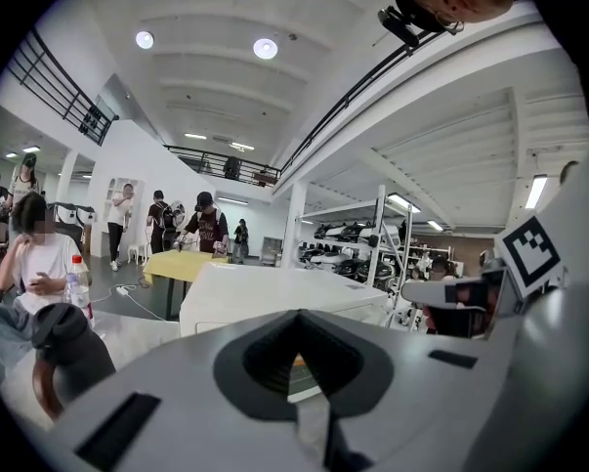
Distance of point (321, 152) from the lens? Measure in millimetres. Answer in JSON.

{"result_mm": 2249}

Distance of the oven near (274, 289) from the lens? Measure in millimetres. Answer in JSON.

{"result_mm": 259}

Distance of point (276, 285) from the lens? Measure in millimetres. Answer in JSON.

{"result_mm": 285}

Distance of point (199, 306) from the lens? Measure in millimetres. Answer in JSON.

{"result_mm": 144}

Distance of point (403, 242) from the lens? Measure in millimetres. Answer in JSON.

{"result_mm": 1542}

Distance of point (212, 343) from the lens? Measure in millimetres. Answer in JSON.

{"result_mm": 56}

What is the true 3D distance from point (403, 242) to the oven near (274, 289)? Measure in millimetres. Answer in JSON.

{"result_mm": 1871}

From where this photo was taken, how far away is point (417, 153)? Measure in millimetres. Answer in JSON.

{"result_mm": 1745}

